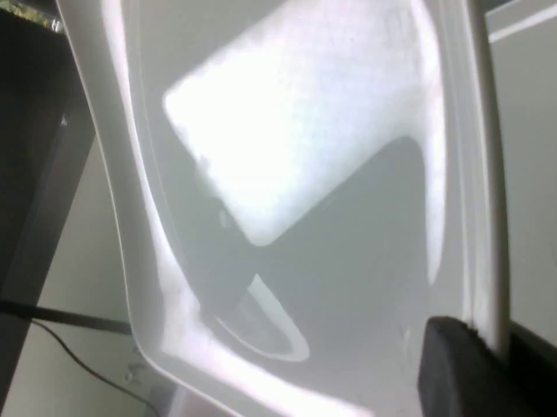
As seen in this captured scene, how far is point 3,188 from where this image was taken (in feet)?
3.047

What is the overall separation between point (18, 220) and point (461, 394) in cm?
100.4

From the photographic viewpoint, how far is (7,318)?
0.940 metres

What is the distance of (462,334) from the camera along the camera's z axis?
9.8 cm

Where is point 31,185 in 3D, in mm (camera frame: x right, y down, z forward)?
(-450, -42, 961)

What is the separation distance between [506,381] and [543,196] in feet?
0.920

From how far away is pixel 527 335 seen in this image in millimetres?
99

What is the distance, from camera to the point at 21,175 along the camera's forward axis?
947 millimetres

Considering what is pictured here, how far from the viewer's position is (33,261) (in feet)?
3.122

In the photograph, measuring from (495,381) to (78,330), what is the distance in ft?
3.253

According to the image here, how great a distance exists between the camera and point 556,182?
1.069 ft

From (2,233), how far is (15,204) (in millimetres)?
55

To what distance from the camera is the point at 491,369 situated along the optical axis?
0.087 m

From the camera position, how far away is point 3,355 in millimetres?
945

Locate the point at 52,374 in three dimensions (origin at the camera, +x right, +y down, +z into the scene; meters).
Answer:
(-0.411, 0.302, 0.954)

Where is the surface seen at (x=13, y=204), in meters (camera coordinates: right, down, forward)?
(-0.474, -0.007, 0.943)
